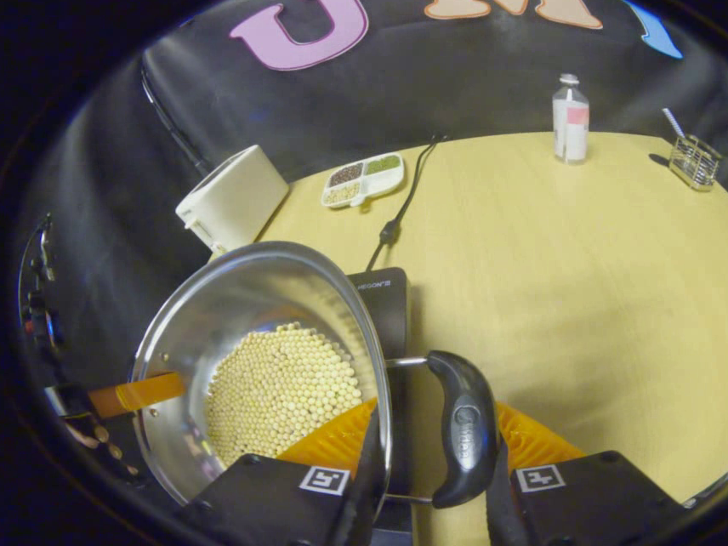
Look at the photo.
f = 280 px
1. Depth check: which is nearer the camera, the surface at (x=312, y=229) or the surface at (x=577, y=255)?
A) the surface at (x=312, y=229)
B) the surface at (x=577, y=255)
B) the surface at (x=577, y=255)
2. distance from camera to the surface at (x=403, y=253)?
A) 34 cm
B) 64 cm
A) 34 cm
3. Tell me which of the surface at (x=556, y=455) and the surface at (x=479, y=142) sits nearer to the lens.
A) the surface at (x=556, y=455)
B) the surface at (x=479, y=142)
A) the surface at (x=556, y=455)
